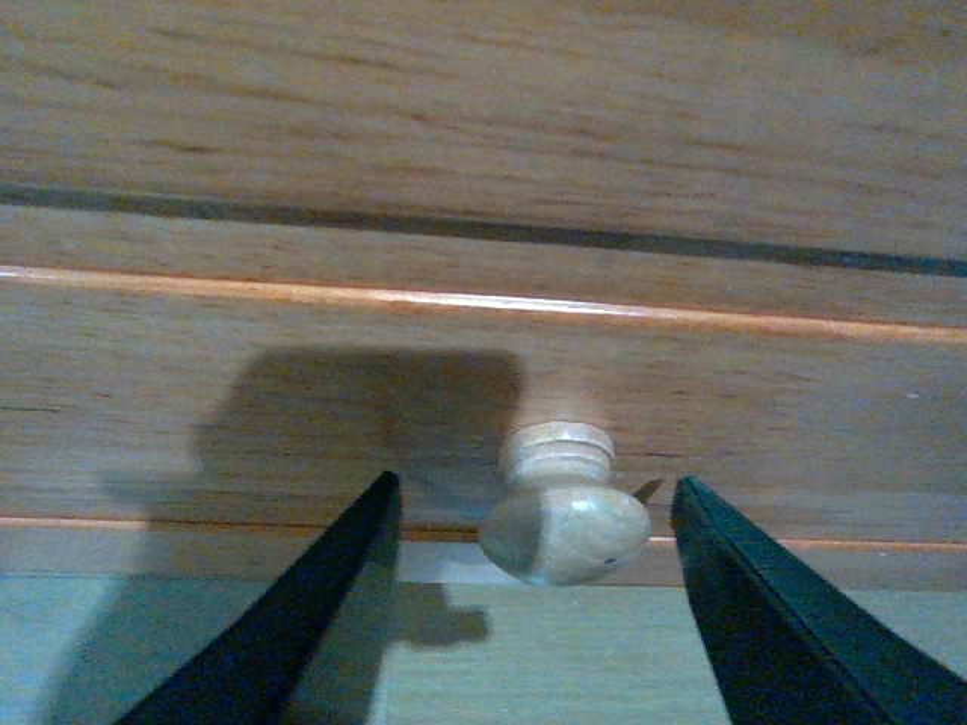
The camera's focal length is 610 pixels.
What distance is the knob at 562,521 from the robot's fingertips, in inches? 0.7
